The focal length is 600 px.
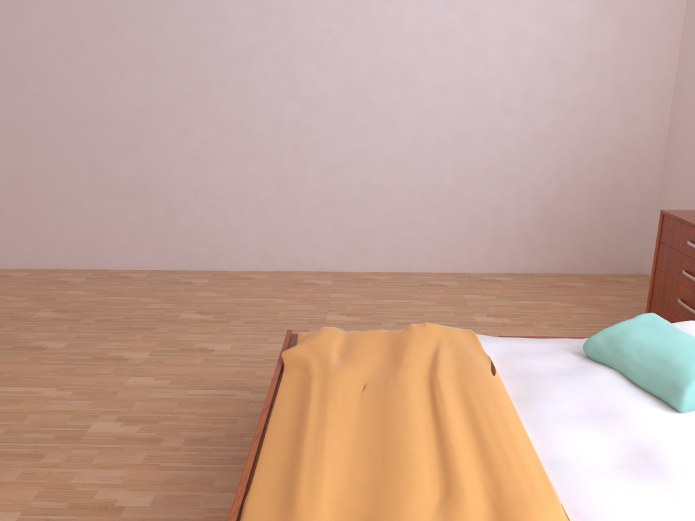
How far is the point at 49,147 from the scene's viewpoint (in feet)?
12.9

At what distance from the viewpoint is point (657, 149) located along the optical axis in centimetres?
385

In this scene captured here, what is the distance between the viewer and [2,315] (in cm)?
333

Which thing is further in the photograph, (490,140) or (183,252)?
(183,252)

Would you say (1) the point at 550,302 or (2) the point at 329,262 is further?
(2) the point at 329,262

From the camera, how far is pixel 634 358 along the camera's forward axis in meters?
1.92

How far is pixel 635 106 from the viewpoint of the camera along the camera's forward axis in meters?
3.78

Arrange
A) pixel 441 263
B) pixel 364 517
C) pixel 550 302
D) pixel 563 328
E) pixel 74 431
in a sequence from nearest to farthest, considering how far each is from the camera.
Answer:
pixel 364 517 → pixel 74 431 → pixel 563 328 → pixel 550 302 → pixel 441 263

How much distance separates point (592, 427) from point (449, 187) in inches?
97.3

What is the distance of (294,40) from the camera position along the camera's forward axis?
372cm

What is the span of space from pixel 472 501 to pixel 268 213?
2948 mm

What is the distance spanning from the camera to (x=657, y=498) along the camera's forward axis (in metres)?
1.39

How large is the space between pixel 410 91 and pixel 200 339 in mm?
2001

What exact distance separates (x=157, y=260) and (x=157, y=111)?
1.00 meters

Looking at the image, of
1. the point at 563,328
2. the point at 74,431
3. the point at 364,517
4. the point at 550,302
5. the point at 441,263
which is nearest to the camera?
the point at 364,517

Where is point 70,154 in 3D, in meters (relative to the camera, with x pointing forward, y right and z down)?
(3.96, -1.82, -0.70)

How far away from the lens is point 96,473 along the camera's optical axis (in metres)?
1.98

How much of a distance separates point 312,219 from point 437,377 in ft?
7.54

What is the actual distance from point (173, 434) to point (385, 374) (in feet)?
2.77

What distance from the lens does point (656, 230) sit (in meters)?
3.95

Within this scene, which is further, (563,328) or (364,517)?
(563,328)

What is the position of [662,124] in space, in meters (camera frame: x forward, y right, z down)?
(3.80, 1.99, -0.86)

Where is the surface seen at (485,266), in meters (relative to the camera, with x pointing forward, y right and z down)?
(4.09, 0.94, 0.04)
